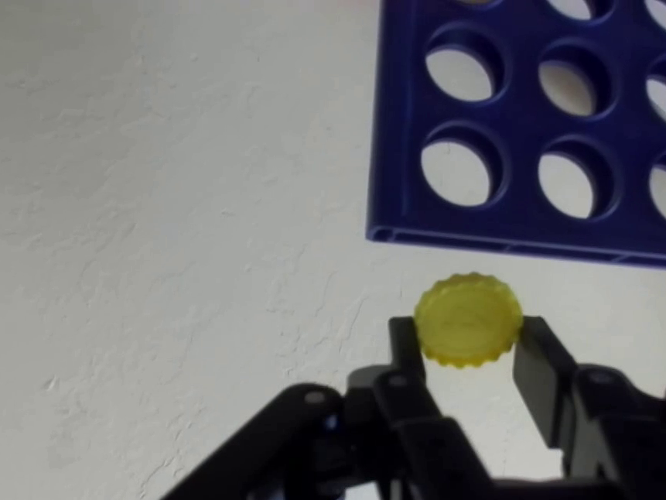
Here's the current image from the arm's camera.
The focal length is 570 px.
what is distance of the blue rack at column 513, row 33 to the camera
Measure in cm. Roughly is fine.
About 17 cm.

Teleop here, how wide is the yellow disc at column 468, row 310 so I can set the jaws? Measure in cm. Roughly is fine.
Roughly 3 cm.

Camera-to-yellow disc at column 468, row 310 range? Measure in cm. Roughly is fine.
Close to 16 cm.

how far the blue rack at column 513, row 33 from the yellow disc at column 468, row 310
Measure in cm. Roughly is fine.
approx 8 cm

